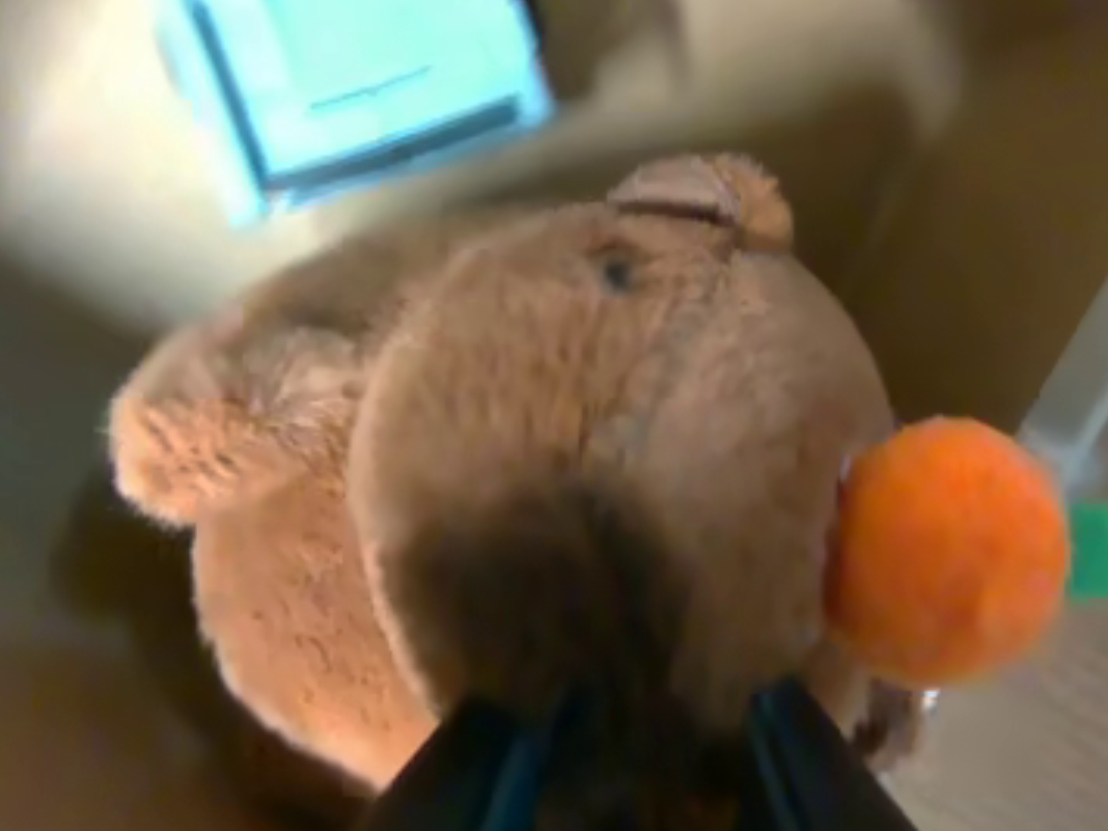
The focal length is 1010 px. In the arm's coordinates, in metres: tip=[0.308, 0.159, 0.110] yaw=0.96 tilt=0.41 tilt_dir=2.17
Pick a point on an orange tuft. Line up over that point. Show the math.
Orange tuft: pixel (947, 549)
Spot straight below the gripper: (630, 727)
Error right in the picture ~ 0.027 m
Error up in the picture ~ 0.019 m
Picture right, in the arm's axes = (cos(yaw), sin(yaw)) = (cos(0.96), sin(0.96)) = (0.574, 0.819)
Picture up, in the arm's axes = (-sin(yaw), cos(yaw)) = (-0.819, 0.574)
Move = error right * picture right + error up * picture up = 0.027 * (0.574, 0.819) + 0.019 * (-0.819, 0.574) = (0.000, 0.033) m
Target = tip + move = (0.308, 0.159) + (0.000, 0.033) = (0.308, 0.192) m
Length of the move = sqrt(0.000**2 + 0.033**2) = 0.033 m
Lined up to begin with (within 0.02 m)? 0.033 >= 0.02, so no
